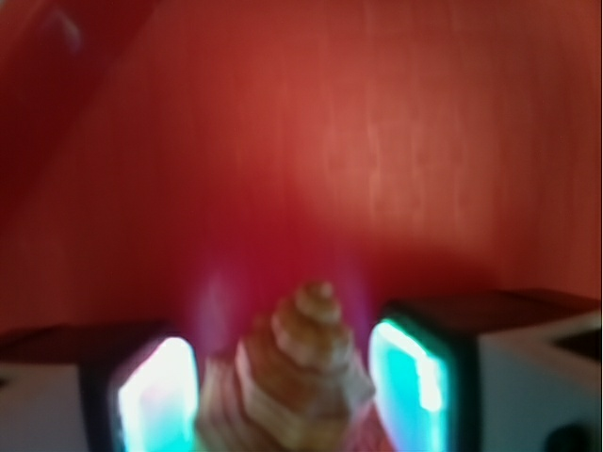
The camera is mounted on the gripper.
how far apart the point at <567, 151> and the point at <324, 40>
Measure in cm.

6.2cm

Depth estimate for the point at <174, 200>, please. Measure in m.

0.072m

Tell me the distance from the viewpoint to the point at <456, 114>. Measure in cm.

6.7cm

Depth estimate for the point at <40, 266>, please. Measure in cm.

7.4cm

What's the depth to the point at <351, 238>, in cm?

7.1cm

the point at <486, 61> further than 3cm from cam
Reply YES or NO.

YES

